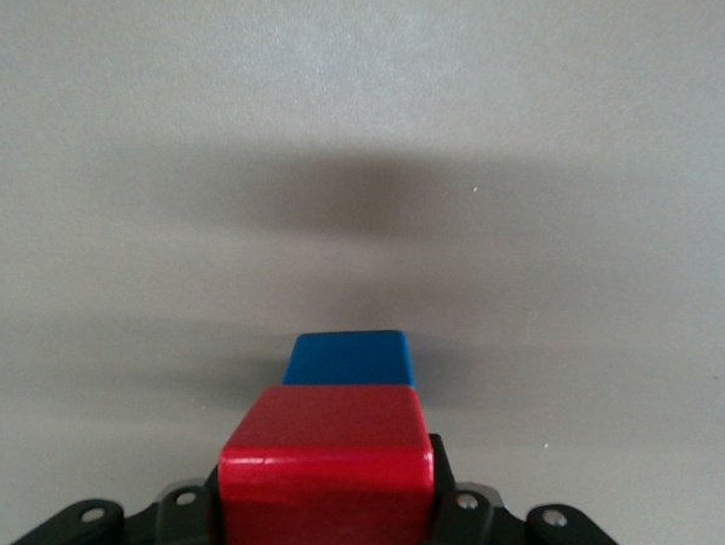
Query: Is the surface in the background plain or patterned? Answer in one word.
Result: Plain
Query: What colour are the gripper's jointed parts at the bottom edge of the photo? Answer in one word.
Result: Black
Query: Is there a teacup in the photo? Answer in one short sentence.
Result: No, there is no teacup in the photo.
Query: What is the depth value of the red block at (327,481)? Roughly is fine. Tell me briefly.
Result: Depth: 12 centimeters.
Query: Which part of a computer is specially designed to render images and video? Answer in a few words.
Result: The graphics processing unit (GPU)
